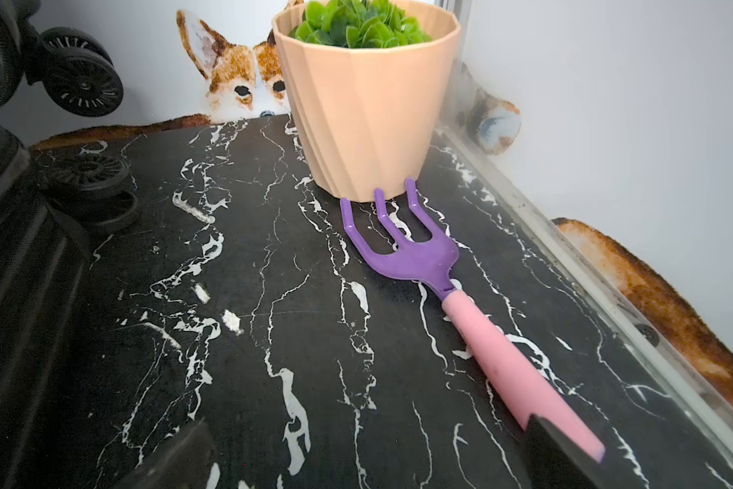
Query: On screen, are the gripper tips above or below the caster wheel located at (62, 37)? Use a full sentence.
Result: In the picture, the gripper tips are below the caster wheel located at (62, 37).
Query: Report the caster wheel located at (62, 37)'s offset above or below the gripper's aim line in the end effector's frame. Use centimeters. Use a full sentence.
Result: The up/down move of the end effector in its own frame that lines it up with the caster wheel located at (62, 37) is 11.4 centimeters up.
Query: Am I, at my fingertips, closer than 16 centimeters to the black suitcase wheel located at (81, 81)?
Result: No
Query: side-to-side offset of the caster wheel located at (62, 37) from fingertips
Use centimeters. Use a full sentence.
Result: Measured sideways from the fingers, the position of the caster wheel located at (62, 37) is 24.5 centimeters left.
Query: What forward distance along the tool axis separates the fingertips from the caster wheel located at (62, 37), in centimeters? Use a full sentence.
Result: Along where the gripper points, the separation between its tips and the caster wheel located at (62, 37) is 23.3 centimeters.
